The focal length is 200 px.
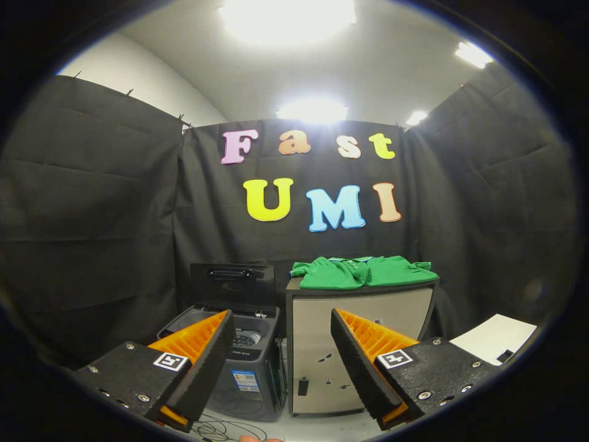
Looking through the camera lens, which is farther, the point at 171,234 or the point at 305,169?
the point at 305,169

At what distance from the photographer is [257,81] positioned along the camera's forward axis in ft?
6.384

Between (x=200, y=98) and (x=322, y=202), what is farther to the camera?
(x=200, y=98)

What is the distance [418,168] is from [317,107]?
2.132 metres

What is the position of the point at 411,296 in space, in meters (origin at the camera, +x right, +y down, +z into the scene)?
(0.274, 0.194, 0.376)

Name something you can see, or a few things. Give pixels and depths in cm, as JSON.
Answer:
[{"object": "grey cabinet", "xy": [321, 336], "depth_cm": 39.6}, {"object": "folded green clothes", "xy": [362, 272], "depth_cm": 43.6}, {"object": "small washing machine", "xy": [246, 362], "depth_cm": 37.9}]

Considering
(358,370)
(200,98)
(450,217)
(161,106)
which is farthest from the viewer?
(200,98)

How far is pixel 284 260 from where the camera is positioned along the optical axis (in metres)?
1.203

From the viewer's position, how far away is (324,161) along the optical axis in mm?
1316

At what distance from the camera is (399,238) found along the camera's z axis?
3.843ft

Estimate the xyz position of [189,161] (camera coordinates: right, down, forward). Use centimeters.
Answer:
(-70.8, -47.2, 118.1)

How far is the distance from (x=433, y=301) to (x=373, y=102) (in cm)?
308.4

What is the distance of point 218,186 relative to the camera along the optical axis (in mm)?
1212

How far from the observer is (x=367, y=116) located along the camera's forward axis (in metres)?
2.710

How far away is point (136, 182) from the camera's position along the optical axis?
82.4 cm

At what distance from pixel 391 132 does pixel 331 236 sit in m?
1.120

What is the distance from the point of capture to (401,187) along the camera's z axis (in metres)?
1.249

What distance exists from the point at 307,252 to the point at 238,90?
2.541 m
